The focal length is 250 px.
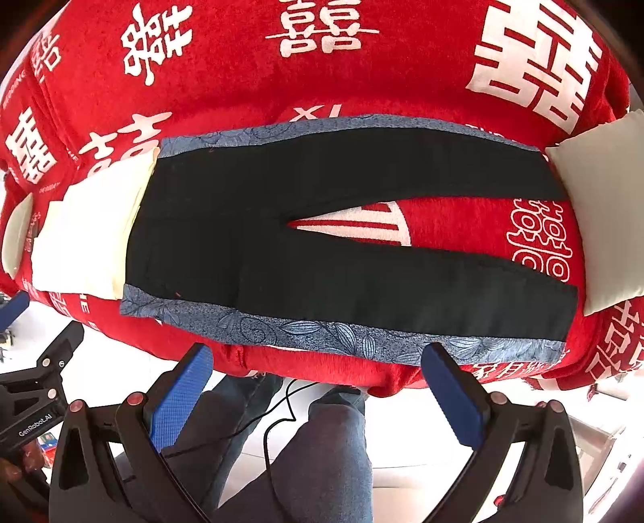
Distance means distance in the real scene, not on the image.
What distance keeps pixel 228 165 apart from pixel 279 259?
21.9 centimetres

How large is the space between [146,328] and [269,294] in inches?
11.00

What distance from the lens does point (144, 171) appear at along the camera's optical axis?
405 mm

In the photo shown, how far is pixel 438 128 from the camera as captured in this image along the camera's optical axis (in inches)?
13.68

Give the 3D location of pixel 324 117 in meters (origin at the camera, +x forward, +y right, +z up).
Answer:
(0.400, 0.015, 0.298)

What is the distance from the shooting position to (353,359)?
0.33 meters

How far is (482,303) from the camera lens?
28.3 cm

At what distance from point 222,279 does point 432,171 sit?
0.36 meters

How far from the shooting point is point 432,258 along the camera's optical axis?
29.3 cm

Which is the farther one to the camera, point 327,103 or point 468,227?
point 327,103

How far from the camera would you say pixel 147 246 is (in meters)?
0.36

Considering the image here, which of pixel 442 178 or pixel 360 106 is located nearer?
pixel 442 178

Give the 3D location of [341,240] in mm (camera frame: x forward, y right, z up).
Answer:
(296, 30, 42)

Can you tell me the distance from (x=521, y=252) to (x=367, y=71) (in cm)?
41.1

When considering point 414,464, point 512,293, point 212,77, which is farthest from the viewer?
point 414,464

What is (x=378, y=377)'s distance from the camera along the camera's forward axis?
0.34 meters

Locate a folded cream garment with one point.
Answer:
[89,237]

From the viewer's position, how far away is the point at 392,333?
11.47 inches
